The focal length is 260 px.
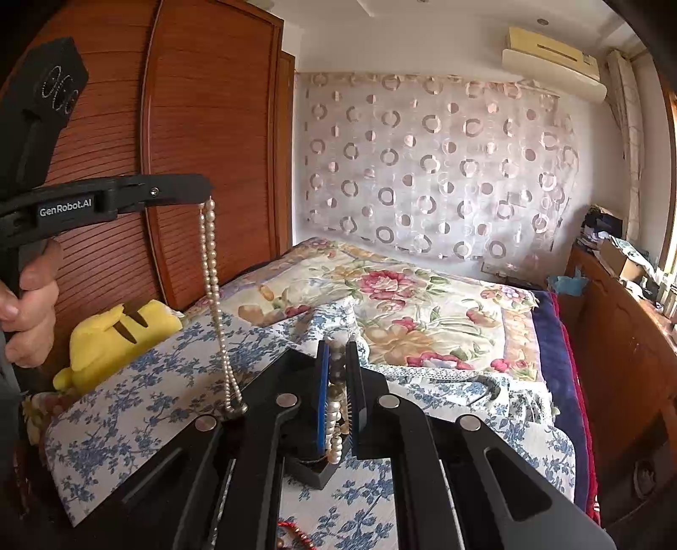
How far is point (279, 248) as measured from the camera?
1.499m

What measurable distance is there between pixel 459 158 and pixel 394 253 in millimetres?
955

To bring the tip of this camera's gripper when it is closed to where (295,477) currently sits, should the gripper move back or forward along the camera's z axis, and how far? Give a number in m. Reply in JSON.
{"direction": "forward", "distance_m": 0.087}

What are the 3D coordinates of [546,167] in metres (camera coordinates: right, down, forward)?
(1.528, -0.859, 1.287)

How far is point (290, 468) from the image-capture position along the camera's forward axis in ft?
0.676

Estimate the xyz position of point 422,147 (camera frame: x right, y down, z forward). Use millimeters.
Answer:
(640, -1037, 1694)

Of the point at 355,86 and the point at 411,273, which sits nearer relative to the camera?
the point at 411,273

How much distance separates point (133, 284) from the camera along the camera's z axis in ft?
2.447

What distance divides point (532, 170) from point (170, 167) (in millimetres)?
2159

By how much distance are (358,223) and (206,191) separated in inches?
83.20

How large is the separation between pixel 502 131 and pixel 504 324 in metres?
1.432

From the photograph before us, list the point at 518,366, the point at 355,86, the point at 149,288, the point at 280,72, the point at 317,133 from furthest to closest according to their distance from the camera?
the point at 317,133 → the point at 355,86 → the point at 280,72 → the point at 149,288 → the point at 518,366

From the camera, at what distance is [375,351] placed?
2.577ft

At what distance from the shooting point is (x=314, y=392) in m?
0.085

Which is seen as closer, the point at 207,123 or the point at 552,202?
the point at 207,123

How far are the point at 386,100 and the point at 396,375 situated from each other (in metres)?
1.950

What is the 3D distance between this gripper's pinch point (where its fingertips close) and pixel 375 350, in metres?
0.692

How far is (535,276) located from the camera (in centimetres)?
162.7

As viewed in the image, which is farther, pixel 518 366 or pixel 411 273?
pixel 411 273

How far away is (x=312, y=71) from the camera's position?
1735mm

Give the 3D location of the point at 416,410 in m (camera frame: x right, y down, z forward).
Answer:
(0.025, 0.040, 0.073)

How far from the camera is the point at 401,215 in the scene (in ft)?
6.533

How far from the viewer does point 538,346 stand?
78.0cm

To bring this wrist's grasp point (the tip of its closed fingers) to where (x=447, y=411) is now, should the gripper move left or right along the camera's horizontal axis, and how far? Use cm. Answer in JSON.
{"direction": "right", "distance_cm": 14.5}

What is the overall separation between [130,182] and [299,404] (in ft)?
0.413

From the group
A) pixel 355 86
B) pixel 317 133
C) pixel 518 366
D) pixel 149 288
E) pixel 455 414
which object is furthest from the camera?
pixel 317 133

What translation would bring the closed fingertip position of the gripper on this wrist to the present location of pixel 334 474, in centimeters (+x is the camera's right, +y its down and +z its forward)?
(-0.4, 16.6, 9.7)
